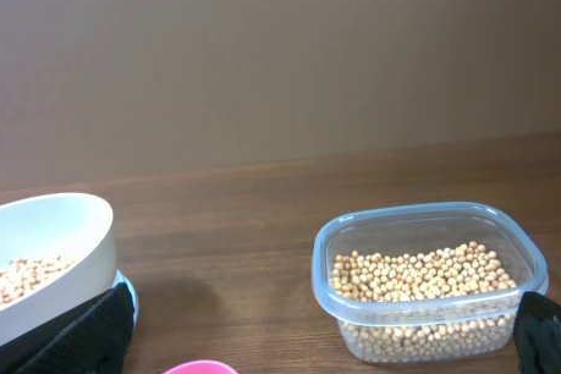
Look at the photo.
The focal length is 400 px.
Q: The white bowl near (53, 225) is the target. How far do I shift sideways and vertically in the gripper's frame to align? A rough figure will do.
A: 0.26 m to the left / 0.13 m down
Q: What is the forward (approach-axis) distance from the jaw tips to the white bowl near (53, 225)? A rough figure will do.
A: 0.24 m
